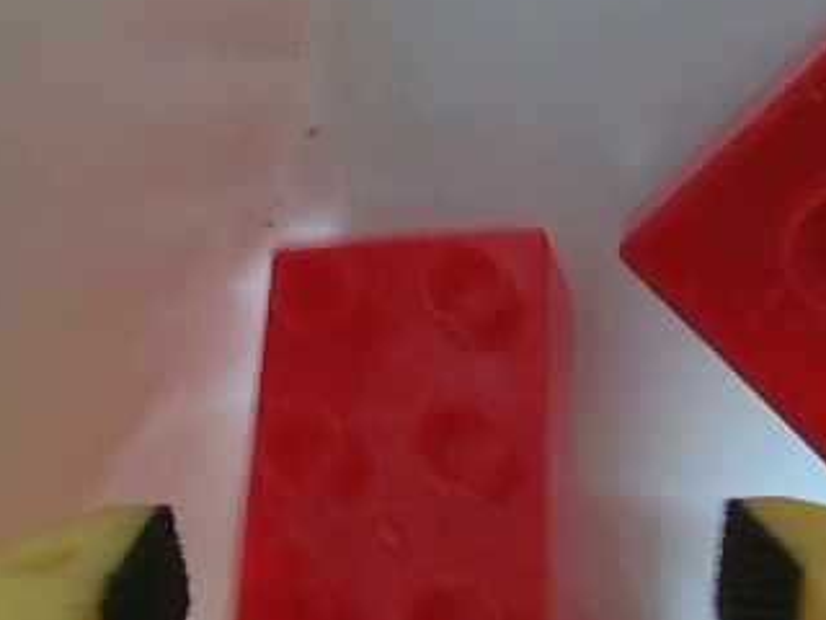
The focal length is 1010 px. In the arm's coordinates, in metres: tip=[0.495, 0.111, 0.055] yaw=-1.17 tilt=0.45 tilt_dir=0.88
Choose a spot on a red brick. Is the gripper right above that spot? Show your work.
Red brick: pixel (411, 502)
Where the gripper would land: (457, 542)
Offset right in the image ≈ -0.004 m
Offset up in the image ≈ 0.003 m
Image right, in the arm's axes = (cos(yaw), sin(yaw)) = (cos(-1.17), sin(-1.17)) = (0.390, -0.921)
Image up, in the arm's axes = (-sin(yaw), cos(yaw)) = (0.921, 0.390)
Move = offset right × image right + offset up × image up = -0.004 × (0.390, -0.921) + 0.003 × (0.921, 0.390) = (0.001, 0.005) m
Goal = tip + move = (0.495, 0.111) + (0.001, 0.005) = (0.496, 0.116) m
Length of the move = √(0.001² + 0.005²) = 0.005 m
Lined up (within 0.02 m)? 0.005 < 0.02, so yes
